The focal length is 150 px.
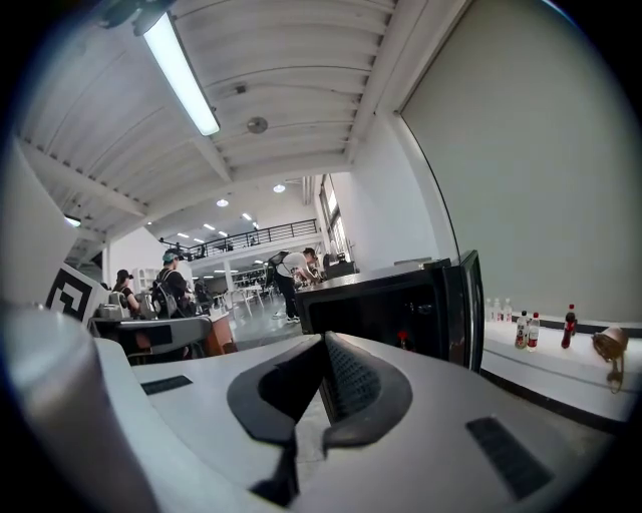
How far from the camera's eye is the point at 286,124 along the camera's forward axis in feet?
5.492

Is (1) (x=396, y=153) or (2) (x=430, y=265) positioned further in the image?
(1) (x=396, y=153)

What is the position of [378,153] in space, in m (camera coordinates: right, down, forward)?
(0.720, -1.342, 1.677)

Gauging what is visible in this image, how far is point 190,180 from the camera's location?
6.597 feet

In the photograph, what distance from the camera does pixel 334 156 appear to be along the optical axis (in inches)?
97.81

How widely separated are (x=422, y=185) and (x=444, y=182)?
22.8cm

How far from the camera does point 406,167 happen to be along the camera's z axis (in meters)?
1.299

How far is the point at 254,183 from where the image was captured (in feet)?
7.688

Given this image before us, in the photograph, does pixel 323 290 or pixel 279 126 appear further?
pixel 279 126

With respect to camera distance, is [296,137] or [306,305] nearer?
[306,305]

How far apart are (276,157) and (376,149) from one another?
5.370ft

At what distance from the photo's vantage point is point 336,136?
6.907 feet

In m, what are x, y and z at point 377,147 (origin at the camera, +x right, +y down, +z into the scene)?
(0.707, -1.419, 1.652)

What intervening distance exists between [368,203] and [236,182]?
220.1 centimetres

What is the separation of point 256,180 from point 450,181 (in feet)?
8.766

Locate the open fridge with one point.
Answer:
(386, 311)

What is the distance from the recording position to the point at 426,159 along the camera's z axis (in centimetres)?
123.8

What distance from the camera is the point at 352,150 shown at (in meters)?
2.217
